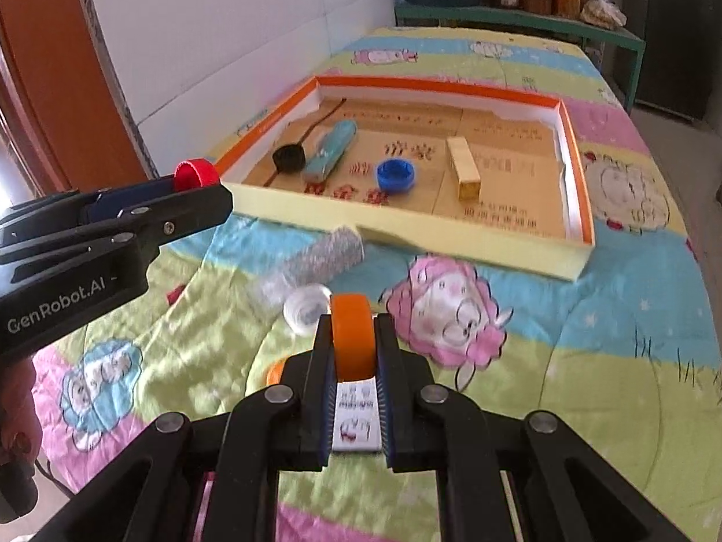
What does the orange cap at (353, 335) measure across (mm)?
12 millimeters wide.
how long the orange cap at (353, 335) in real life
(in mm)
Looks like 27 millimeters.
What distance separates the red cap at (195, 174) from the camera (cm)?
15.5 centimeters, roughly.
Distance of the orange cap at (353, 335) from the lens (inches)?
3.9 inches from the camera.
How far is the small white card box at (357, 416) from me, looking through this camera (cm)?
It's roughly 15.4 centimeters from the lens.
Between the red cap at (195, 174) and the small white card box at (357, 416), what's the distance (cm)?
Estimated: 13.8 centimeters.
